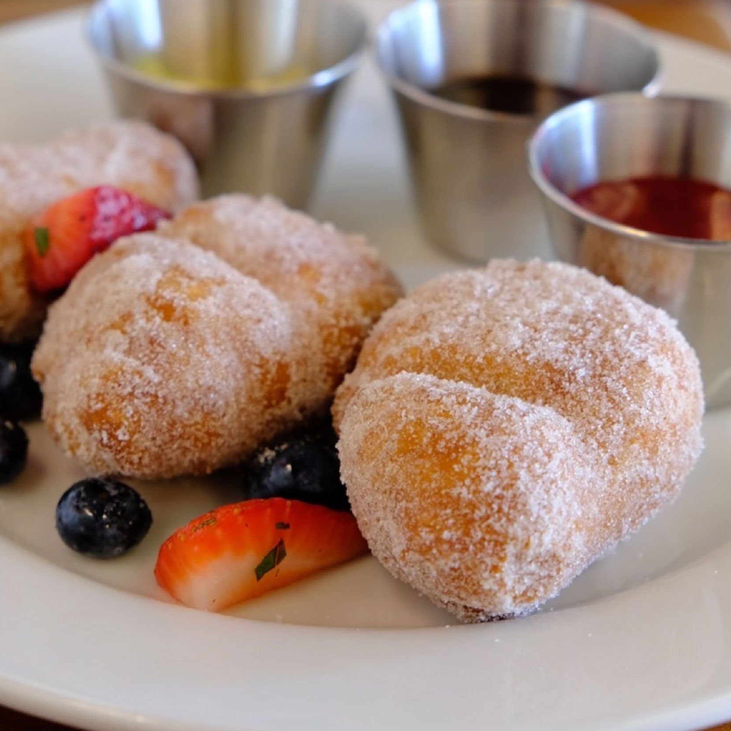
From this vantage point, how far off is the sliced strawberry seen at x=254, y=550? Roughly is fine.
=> 0.22 metres
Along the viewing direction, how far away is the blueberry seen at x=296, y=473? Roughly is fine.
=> 0.24 metres
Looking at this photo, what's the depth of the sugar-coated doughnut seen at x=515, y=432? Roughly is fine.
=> 0.21 metres
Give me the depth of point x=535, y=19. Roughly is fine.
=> 0.35 metres
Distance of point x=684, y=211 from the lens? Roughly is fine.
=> 0.28 metres
